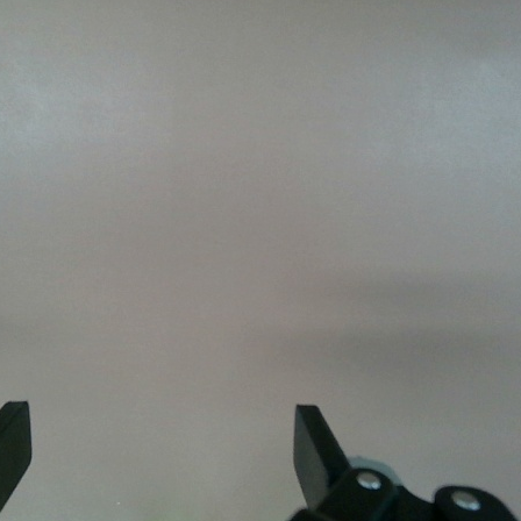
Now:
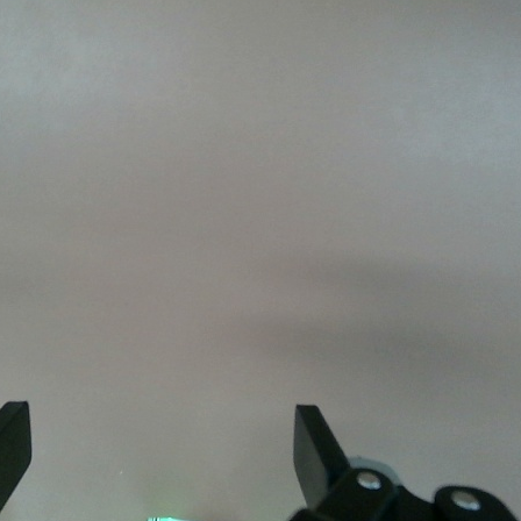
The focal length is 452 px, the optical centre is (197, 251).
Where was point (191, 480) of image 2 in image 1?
[189, 505]
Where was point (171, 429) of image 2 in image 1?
[164, 454]
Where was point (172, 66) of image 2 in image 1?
[127, 105]
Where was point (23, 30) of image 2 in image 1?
out of view
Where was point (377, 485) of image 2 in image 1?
on the gripper
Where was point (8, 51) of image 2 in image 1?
out of view
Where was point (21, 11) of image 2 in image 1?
out of view
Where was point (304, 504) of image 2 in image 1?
on the gripper
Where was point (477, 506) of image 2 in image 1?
on the gripper
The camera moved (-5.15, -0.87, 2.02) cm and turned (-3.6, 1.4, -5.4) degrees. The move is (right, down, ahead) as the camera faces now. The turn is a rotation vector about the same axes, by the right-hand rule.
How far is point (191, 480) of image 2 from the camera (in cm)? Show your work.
Match in image 1: (189, 505)
Lens distortion: small
Corrected for the turn = (189, 505) rotated by (3.6, -1.4, 5.4) degrees = (157, 467)
Disparity in x = 157 - 191 = -34 px
Pixels from centre = 157 - 197 = -40 px
Depth = (focal length × move right - pixels from centre × move ahead) / disparity = (452 × (-5.15) - (-40) × 2.02) / (-34) = (-2327.8 - (-80.8)) / (-34) = -2247 / (-34) = 66.1 cm
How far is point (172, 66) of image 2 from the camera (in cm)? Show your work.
Match in image 1: (127, 105)
Lens distortion: small
Corrected for the turn = (127, 105) rotated by (3.6, -1.4, 5.4) degrees = (130, 66)
Disparity in x = 130 - 172 = -42 px
Pixels from centre = 130 - 197 = -67 px
Depth = (focal length × move right - pixels from centre × move ahead) / disparity = (452 × (-5.15) - (-67) × 2.02) / (-42) = (-2327.8 - (-135.34)) / (-42) = -2192.46 / (-42) = 52.2 cm
